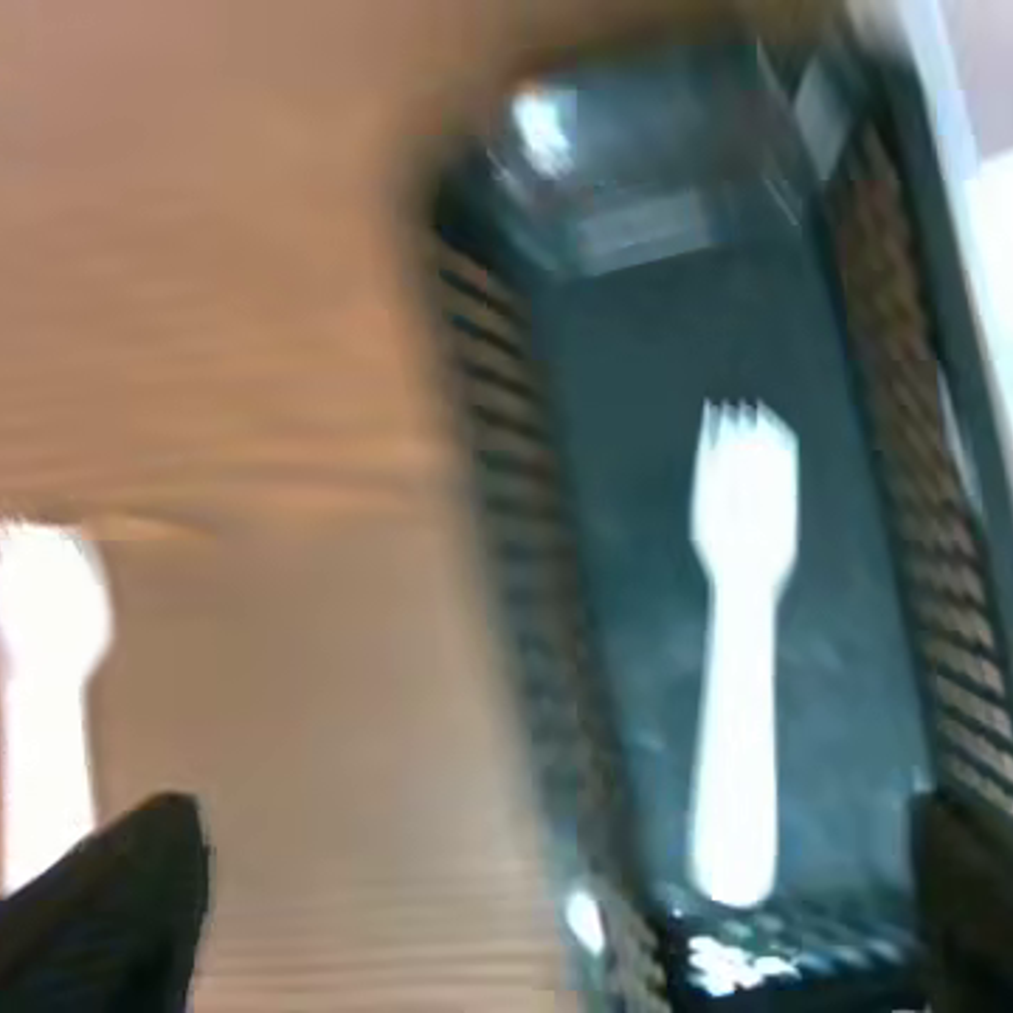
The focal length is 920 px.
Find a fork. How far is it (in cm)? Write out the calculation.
Position in the image: (735, 662)
Edge pixels: (744, 403), (744, 904)
Size in pixels = 904 − 403 = 501 px
True size ≈ 16.6 cm
Distance from the camera = focal length × true size / size in pixels = 920 × 16.6 / 501 = 30.5 cm
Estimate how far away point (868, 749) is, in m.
0.300
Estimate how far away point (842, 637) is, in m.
0.300
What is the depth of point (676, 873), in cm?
30.4
